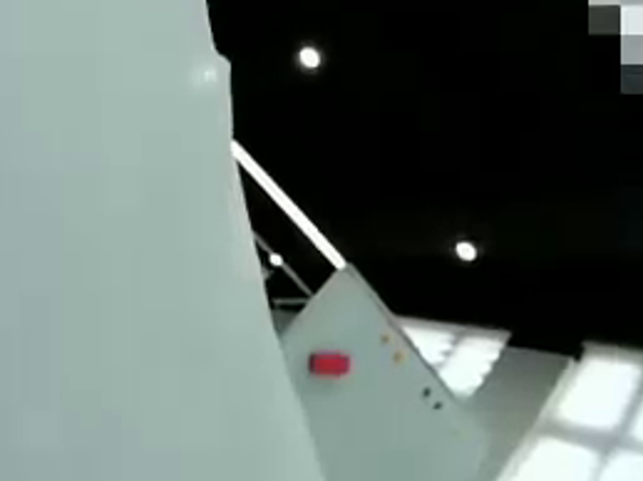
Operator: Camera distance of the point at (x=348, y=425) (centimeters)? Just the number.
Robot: 132
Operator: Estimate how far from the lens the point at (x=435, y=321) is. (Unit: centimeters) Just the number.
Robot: 460
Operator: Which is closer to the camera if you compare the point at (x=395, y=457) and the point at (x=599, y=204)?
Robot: point at (x=395, y=457)
